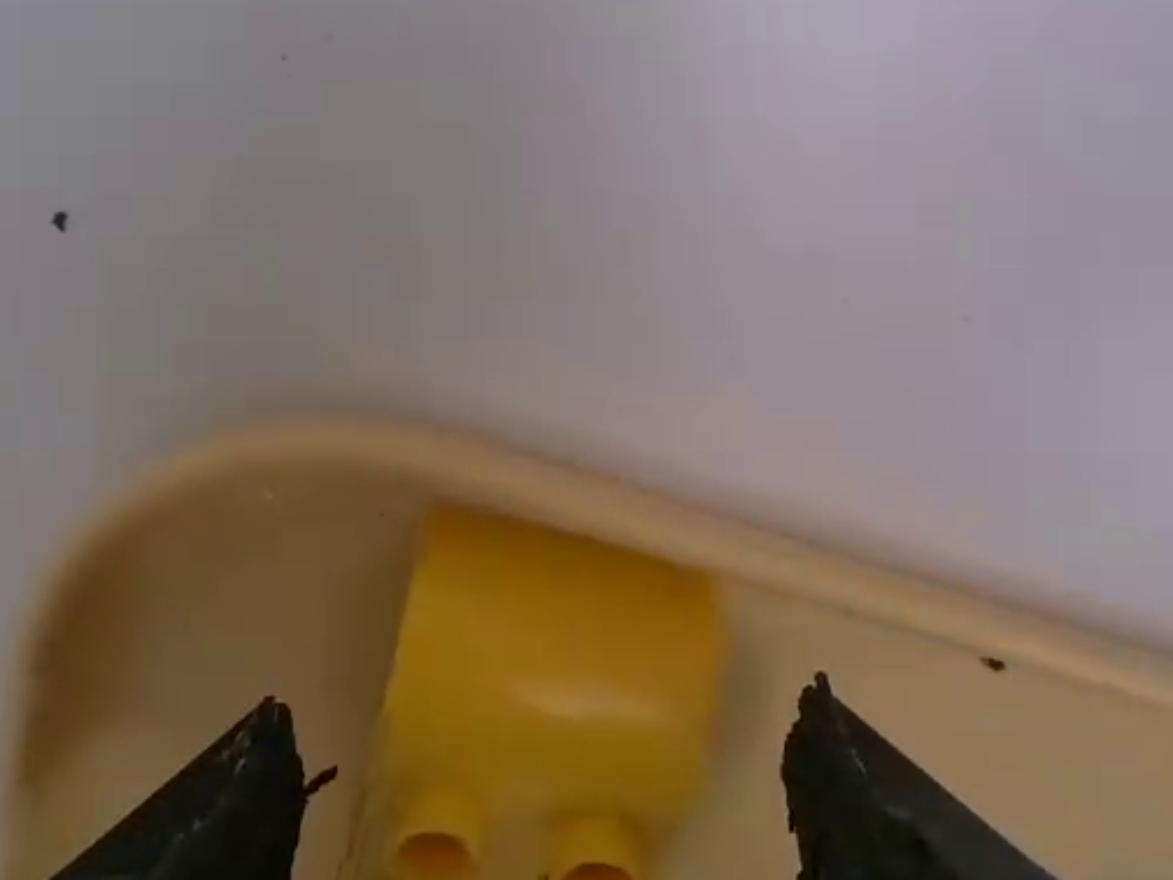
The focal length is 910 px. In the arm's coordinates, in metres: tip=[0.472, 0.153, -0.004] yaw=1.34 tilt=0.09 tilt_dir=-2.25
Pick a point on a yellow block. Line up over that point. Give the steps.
Yellow block: pixel (557, 660)
Spot straight below the gripper: (529, 753)
Offset right in the picture ≈ 0.003 m
Offset up in the picture ≈ 0.017 m
Picture right, in the arm's axes = (cos(yaw), sin(yaw)) = (cos(1.34), sin(1.34)) = (0.229, 0.973)
Picture up, in the arm's axes = (-sin(yaw), cos(yaw)) = (-0.973, 0.229)
Move = offset right × picture right + offset up × picture up = 0.003 × (0.229, 0.973) + 0.017 × (-0.973, 0.229) = (-0.016, 0.007) m
Goal = tip + move = (0.472, 0.153) + (-0.016, 0.007) = (0.456, 0.160) m
Length of the move = √((-0.016)² + 0.007²) = 0.017 m
Lined up before moving (within 0.02 m)? 0.017 < 0.02, so yes
